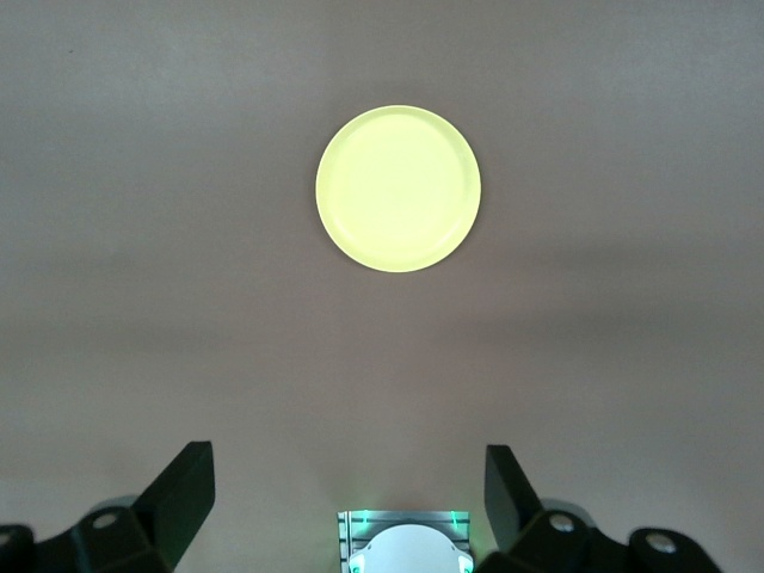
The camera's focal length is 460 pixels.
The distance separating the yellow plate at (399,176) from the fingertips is 16.0 in.
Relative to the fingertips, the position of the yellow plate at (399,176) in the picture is higher.
